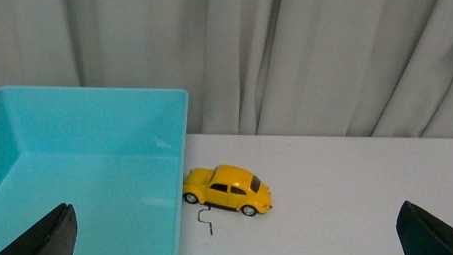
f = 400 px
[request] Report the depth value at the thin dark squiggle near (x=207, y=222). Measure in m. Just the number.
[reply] 0.456
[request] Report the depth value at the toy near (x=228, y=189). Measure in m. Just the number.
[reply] 0.458
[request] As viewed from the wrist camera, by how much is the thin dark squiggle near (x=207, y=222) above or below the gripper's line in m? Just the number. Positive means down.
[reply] +0.257
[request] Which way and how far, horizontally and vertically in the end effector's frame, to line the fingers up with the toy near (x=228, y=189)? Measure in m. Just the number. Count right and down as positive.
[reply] [+0.030, +0.226]
